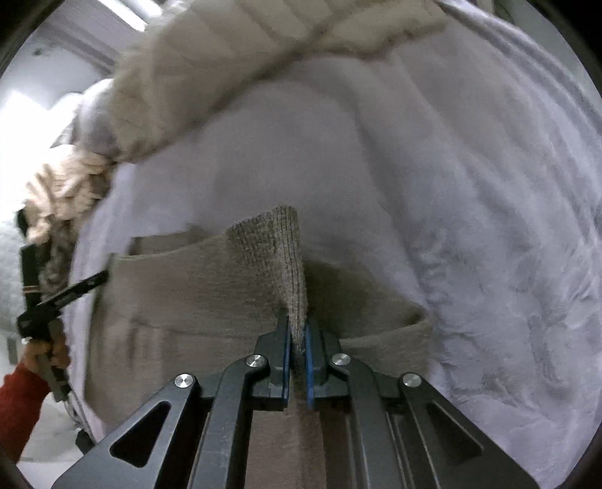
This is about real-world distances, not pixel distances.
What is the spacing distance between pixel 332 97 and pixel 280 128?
59 mm

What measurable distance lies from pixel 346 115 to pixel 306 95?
0.056m

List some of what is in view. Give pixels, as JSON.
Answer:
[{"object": "red sleeve", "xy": [19, 399]}]

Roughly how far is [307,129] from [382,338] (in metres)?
0.177

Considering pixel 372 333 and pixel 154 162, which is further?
pixel 154 162

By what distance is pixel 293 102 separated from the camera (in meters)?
0.198

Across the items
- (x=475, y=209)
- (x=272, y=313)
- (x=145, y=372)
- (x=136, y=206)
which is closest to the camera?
(x=475, y=209)

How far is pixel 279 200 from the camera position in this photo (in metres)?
0.180

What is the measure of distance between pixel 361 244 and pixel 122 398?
33.1cm

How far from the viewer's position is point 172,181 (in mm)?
252

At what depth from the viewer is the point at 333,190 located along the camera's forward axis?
0.537 feet

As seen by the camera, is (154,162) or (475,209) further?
(154,162)

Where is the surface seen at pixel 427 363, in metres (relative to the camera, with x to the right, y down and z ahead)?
(0.075, 0.063, 0.106)

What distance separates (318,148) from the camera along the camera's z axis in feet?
0.578

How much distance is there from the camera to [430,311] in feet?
0.378

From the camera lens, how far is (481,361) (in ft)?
0.295

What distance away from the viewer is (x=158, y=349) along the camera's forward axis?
17.8 centimetres

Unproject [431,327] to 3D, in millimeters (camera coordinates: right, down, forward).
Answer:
(76, 42, 110)
